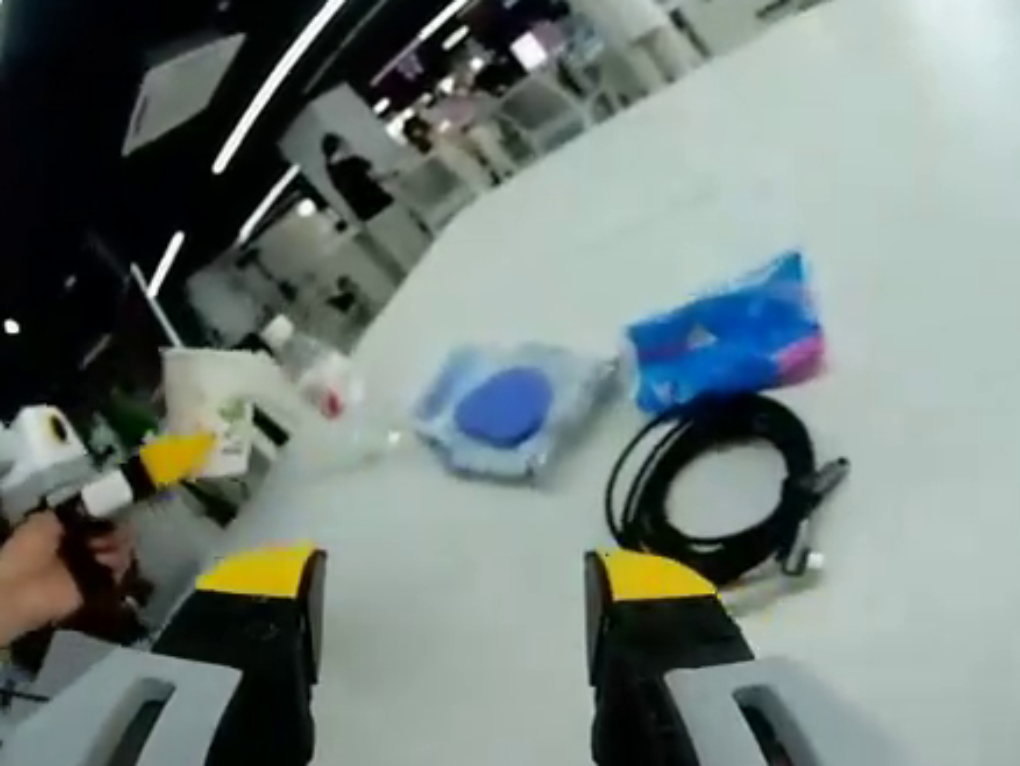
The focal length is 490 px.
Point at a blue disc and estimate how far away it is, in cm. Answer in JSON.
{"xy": [504, 410], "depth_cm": 39.4}
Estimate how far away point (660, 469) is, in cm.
23.8
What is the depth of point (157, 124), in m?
2.853
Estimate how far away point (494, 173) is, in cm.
316.1
